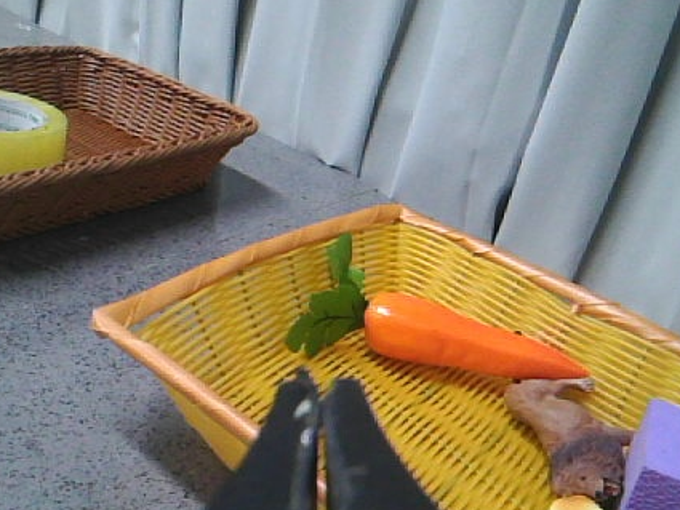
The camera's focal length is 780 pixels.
What's the distance to the surface at (324, 363) from the camera position?
(a) 961 millimetres (b) 236 millimetres (c) 117 millimetres (d) 476 millimetres
d
How far does the surface at (525, 440) lie from the point of view of this shot?
(a) 461 millimetres (b) 931 millimetres
a
Which is closest to the camera between the surface at (602, 374) and the surface at (399, 195)?
(a) the surface at (399, 195) (b) the surface at (602, 374)
b
What's the camera's distance to the surface at (119, 269)?
(a) 304 millimetres (b) 529 millimetres
b
